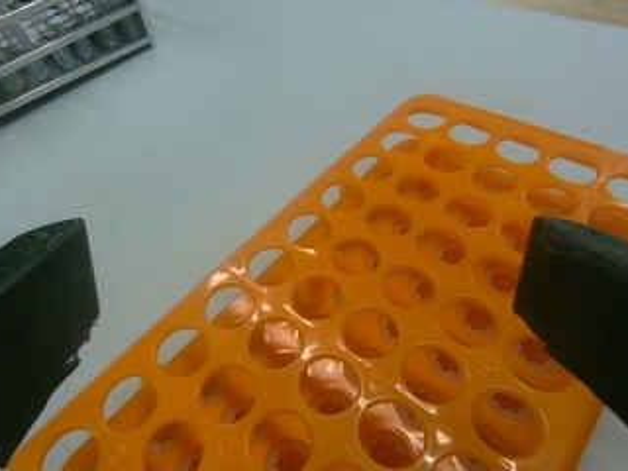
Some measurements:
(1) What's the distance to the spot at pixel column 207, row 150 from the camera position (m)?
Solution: 0.288
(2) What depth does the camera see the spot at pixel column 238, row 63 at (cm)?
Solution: 36.2
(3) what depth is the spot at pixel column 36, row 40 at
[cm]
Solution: 32.2
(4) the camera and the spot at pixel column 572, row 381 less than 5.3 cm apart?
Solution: No
